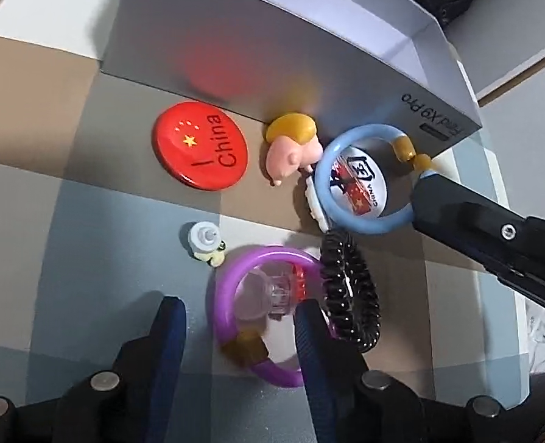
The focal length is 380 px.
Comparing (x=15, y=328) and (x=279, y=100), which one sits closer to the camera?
(x=15, y=328)

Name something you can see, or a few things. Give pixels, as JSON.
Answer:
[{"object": "purple bangle", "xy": [267, 309]}, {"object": "light-blue plastic bangle", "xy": [367, 180]}]

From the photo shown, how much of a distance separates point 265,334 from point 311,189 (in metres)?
0.066

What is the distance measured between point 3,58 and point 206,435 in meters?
0.173

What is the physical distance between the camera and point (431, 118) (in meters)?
0.172

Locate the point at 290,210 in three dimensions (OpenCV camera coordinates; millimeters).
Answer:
(8, -5, 170)

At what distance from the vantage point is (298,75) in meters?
0.151

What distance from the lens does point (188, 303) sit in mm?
131

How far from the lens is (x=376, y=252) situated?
190 mm

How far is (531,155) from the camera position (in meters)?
0.589

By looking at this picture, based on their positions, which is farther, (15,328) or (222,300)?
(222,300)

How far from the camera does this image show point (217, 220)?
0.490 feet

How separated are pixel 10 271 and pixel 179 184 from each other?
7.4 centimetres

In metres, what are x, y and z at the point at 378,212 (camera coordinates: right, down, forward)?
(0.055, -0.004, 0.189)

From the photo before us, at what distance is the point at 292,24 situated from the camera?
125 millimetres

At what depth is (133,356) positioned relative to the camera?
83 millimetres

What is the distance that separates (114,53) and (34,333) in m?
0.113

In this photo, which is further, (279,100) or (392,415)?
(279,100)
